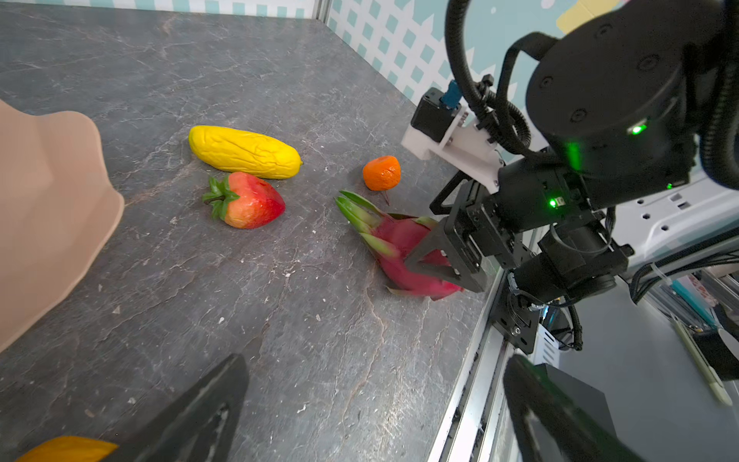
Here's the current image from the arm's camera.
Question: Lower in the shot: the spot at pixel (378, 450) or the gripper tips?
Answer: the spot at pixel (378, 450)

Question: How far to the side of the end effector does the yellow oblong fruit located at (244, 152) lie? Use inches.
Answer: 5.8 to the left

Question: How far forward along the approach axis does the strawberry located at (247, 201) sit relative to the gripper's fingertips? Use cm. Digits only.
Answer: 18.2

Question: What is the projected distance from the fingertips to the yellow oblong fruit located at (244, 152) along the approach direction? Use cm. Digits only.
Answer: 24.7

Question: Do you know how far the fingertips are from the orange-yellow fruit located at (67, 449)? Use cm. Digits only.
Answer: 19.8

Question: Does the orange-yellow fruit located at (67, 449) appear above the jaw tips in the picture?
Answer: no

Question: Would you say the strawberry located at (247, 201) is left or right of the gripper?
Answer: left

